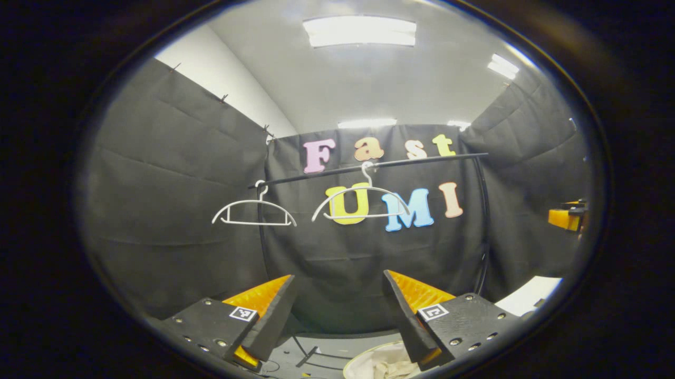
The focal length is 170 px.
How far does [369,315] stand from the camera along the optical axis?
100.7 cm

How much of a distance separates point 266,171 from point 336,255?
108.1cm

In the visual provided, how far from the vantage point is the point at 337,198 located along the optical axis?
1307 millimetres

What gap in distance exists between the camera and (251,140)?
1.402m

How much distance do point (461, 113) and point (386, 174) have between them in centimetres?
235.3

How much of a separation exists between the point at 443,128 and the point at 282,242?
1720 millimetres

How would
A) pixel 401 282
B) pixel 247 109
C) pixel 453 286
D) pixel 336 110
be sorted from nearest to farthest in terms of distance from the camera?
pixel 401 282, pixel 453 286, pixel 247 109, pixel 336 110

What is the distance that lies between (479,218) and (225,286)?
188.5 centimetres

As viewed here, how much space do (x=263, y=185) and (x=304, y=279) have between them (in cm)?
91.8

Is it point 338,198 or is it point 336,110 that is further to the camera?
point 336,110

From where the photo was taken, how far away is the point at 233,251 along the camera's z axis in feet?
3.032

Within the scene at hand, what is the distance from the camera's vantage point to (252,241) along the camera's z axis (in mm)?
1128

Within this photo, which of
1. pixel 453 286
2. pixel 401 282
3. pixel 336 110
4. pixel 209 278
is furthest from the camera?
pixel 336 110

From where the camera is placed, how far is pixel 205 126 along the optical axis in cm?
81.2

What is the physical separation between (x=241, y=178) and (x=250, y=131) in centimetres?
59.8

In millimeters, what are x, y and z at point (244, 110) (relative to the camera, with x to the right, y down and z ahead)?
(-1003, -1019, 1431)

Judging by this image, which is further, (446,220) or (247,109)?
(247,109)

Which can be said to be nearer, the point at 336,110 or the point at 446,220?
the point at 446,220

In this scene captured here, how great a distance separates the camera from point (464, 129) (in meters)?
1.058

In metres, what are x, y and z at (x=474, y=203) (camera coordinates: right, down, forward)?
(0.989, 0.093, 0.913)

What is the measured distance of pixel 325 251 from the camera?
1189 mm

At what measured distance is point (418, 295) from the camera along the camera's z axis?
3.80 inches

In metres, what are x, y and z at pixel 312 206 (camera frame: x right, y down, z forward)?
(-0.193, 0.123, 1.332)
